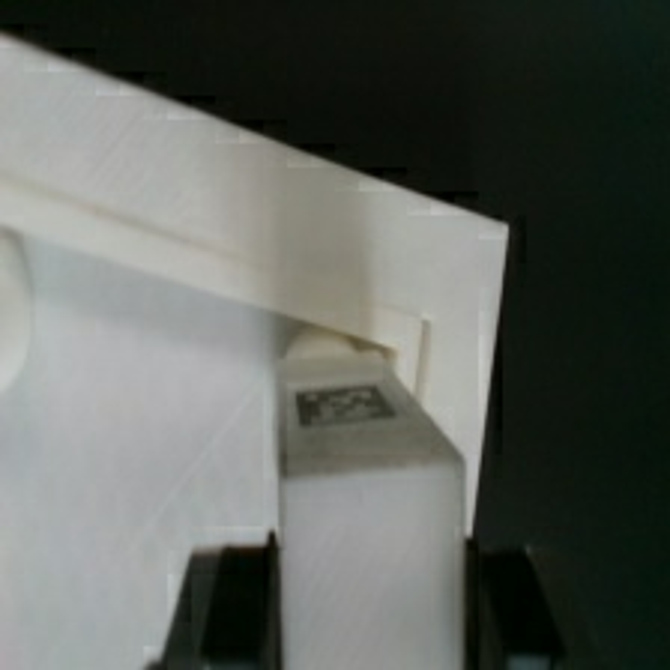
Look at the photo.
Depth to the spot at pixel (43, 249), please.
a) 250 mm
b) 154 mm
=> b
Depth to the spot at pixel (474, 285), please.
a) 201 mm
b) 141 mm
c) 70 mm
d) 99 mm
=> b
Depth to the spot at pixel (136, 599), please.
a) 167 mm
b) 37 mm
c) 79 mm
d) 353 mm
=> a
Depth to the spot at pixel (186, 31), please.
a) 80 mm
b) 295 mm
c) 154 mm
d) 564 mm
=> c
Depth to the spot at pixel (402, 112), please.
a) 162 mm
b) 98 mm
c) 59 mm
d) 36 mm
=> a
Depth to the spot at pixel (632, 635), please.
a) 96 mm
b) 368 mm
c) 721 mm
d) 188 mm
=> d
